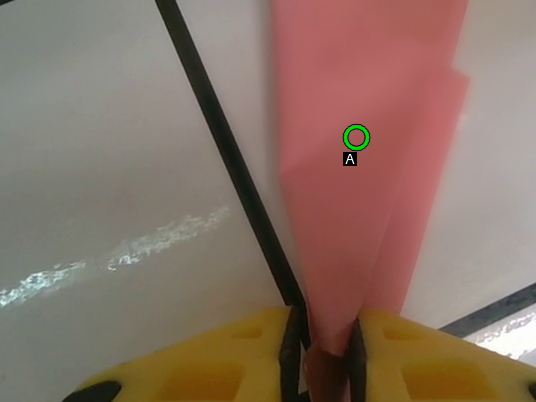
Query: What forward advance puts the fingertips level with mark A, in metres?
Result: 0.020 meters
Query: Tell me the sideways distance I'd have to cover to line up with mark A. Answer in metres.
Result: right: 0.006 meters
